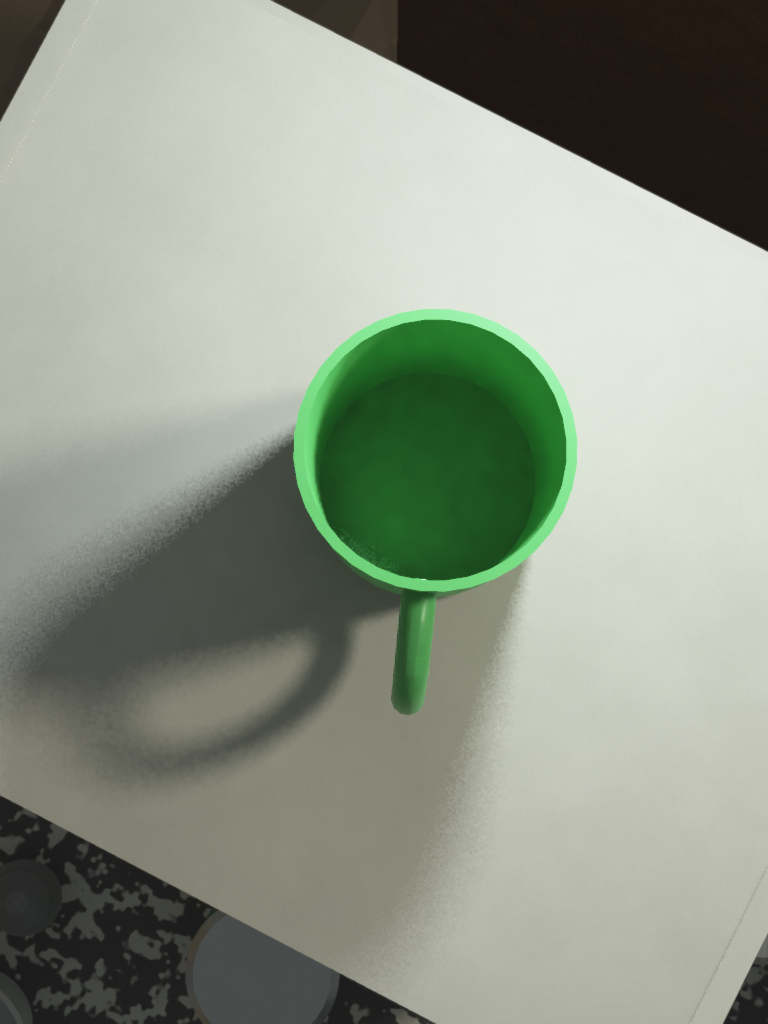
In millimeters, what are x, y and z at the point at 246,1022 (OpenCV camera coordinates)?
(-65, 243, 875)

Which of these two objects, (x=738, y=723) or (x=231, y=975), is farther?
(x=231, y=975)

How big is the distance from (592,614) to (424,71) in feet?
3.292

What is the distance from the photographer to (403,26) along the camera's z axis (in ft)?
4.762

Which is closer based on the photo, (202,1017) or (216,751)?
(216,751)

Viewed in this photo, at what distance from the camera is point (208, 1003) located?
2.874 feet

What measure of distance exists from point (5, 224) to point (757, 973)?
0.596 m

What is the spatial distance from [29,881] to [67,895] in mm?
40

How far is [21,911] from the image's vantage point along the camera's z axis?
949 mm

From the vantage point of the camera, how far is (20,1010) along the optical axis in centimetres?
92.4

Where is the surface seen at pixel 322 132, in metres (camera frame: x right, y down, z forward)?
(-0.021, -0.130, 0.629)

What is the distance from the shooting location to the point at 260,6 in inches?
24.88

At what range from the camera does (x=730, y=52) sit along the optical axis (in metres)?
1.165

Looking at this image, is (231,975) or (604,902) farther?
(231,975)

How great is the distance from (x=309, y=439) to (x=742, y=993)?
22.50 inches

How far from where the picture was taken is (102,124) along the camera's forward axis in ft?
2.065

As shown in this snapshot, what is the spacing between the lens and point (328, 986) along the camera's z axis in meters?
0.876

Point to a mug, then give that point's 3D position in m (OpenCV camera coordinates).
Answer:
(433, 463), at (0.017, -0.016, 0.618)
